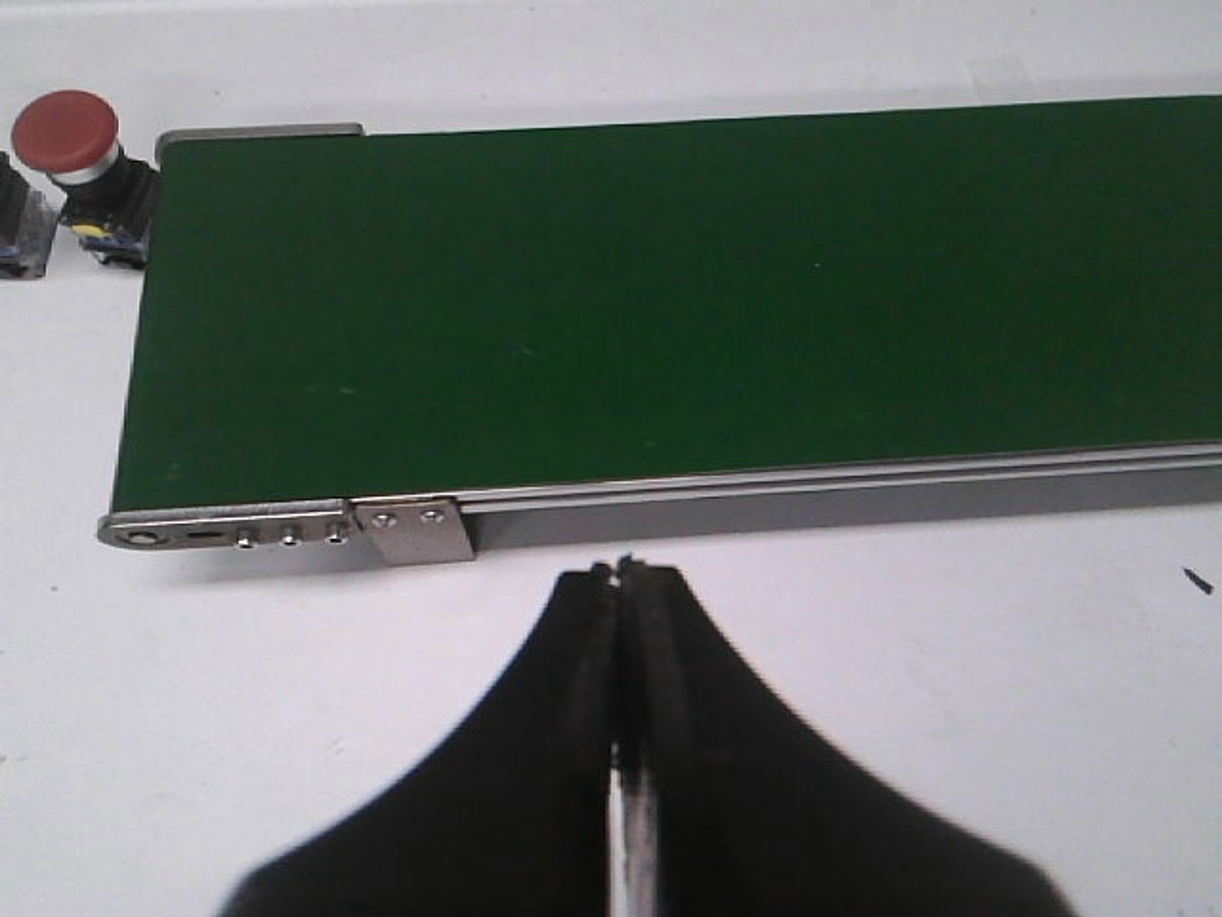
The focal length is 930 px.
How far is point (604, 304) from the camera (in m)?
0.339
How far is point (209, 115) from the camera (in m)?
0.455
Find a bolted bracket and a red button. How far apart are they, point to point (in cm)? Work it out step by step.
Bolted bracket: at (409, 530), depth ≈ 32.8 cm
Red button: at (65, 132), depth ≈ 35.7 cm
Gap in the image plane ≈ 20.0 cm
Depth gap = 35.7 − 32.8 = 2.9 cm
Total distance = √(gap in the image plane² + depth gap²) = √(20.0² + 2.9²) = 20.2 cm
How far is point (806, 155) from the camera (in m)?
0.368
